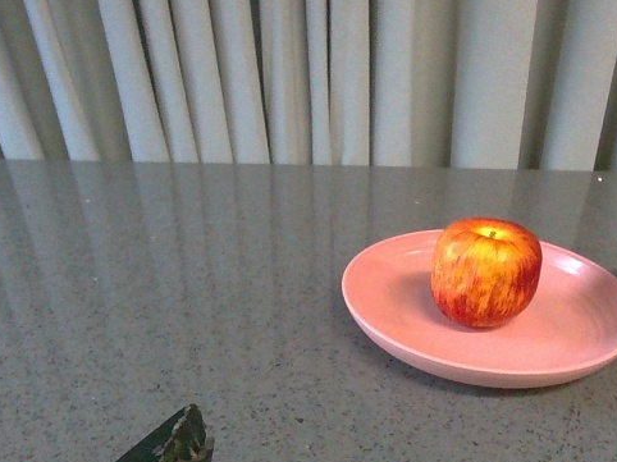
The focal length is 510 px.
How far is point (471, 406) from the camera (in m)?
0.28
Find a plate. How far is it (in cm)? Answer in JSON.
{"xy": [579, 321], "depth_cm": 34.9}
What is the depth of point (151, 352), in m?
0.32
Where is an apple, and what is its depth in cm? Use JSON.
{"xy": [485, 274], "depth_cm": 30.5}
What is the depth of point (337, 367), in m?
0.31
